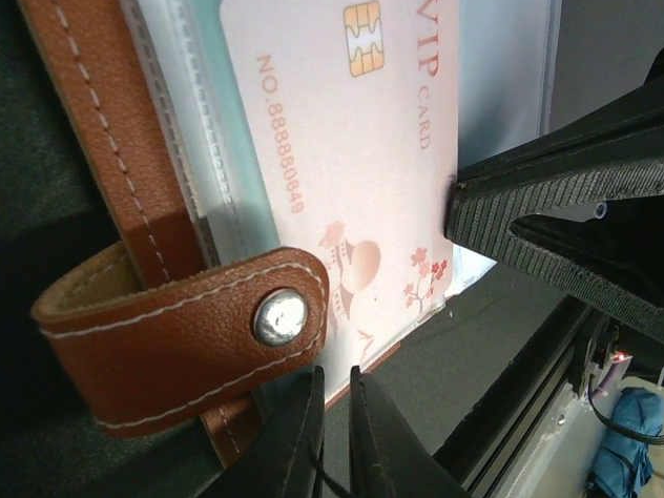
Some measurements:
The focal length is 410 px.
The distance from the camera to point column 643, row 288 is 112 mm.
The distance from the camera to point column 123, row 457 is 71 mm.
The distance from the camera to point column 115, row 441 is 70 mm.
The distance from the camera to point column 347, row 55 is 74 mm.
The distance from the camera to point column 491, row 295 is 176 mm.
